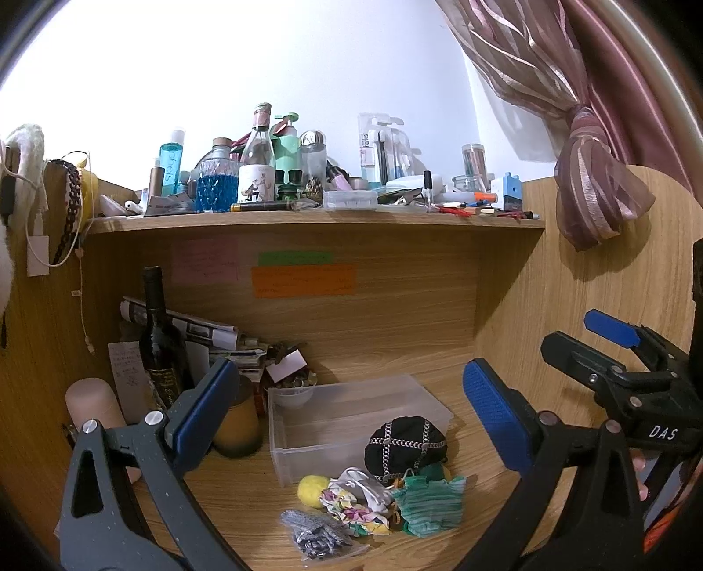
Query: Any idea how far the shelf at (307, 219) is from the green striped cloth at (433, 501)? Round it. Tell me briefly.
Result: Around 0.34 m.
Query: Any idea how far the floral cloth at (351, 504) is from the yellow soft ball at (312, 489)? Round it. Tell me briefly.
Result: Around 0.07 m.
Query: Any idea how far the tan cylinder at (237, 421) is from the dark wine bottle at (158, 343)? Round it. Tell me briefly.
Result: Around 0.15 m.
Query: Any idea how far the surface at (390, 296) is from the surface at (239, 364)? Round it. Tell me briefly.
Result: Around 0.33 m.
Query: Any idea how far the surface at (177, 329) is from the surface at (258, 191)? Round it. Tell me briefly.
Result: Around 0.22 m.
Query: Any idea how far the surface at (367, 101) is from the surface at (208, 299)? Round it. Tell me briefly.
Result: Around 0.55 m.
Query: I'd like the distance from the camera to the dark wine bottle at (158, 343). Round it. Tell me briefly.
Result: 0.28 m, roughly.
